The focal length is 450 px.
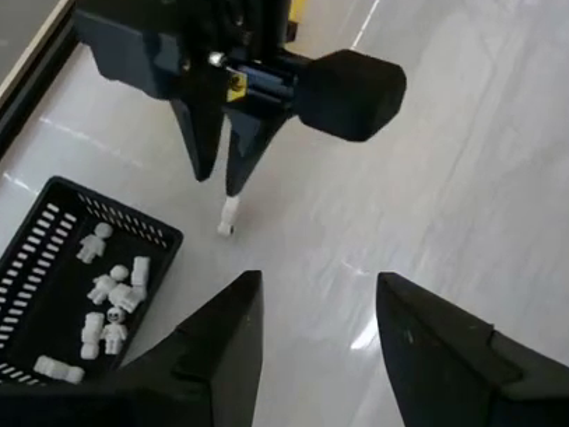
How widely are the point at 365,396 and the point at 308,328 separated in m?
0.07

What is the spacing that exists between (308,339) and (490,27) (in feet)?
1.13

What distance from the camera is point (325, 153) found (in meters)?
0.40

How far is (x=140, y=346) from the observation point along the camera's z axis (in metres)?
0.36

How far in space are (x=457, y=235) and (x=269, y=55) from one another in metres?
0.24

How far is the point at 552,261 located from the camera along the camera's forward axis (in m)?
0.39

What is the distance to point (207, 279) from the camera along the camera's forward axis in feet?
1.23

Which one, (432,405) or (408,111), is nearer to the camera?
(432,405)

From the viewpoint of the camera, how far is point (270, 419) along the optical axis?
348 mm

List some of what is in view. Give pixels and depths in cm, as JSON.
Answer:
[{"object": "black basket", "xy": [13, 312], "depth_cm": 34.3}]

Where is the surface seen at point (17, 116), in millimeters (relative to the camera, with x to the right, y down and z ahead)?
(-238, -86, 397)

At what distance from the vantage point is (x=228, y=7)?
0.19 metres

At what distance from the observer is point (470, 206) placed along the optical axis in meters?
0.40

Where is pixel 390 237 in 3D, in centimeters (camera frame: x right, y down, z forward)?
(9.0, 2.0, 38.6)

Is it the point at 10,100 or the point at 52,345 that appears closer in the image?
the point at 52,345

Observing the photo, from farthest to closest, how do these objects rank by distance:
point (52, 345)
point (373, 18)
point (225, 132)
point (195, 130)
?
point (373, 18), point (225, 132), point (52, 345), point (195, 130)

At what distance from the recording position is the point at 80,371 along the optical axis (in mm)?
341

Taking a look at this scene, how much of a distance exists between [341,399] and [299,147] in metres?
0.21
